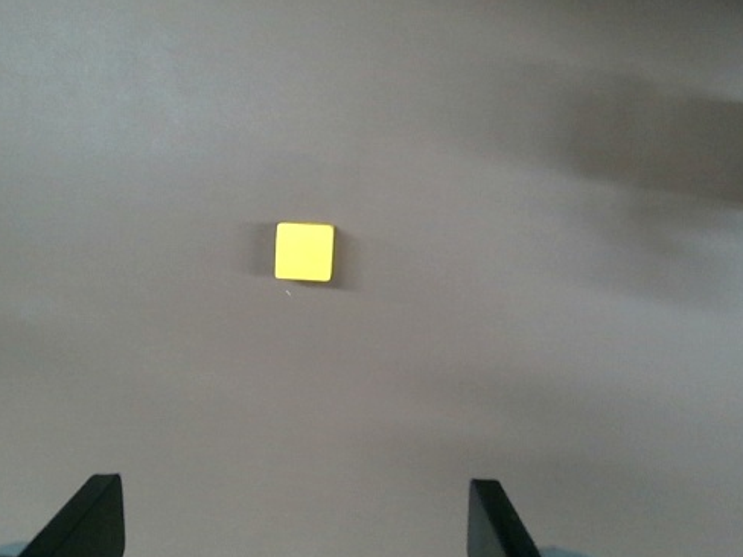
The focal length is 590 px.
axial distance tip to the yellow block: 0.36 meters
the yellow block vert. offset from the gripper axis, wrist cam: up 0.05 meters
